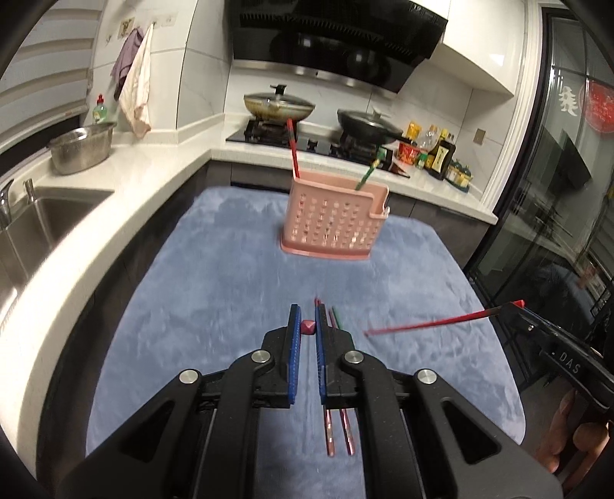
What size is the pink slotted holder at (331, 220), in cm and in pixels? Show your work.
Real size ≈ 16.0 cm
Edges: (328, 258), (344, 176)
Size in pixels = √((344 − 328)² + (258 − 176)²) = 84 px
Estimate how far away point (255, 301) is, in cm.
34.6
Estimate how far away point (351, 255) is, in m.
0.473
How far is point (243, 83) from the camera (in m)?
1.029
